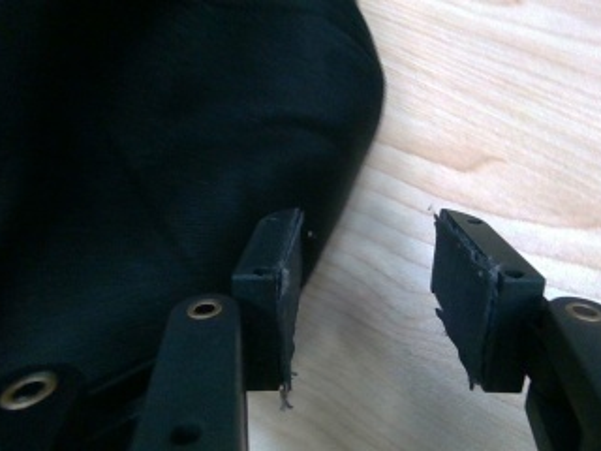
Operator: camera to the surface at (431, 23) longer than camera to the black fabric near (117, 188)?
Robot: yes
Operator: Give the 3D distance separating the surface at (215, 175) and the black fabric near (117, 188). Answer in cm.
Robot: 3.8
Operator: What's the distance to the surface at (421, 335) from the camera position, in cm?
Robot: 15.5
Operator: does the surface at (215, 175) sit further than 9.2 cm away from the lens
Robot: yes
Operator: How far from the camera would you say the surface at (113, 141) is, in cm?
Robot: 16.3
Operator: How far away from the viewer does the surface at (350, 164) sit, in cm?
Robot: 16.3
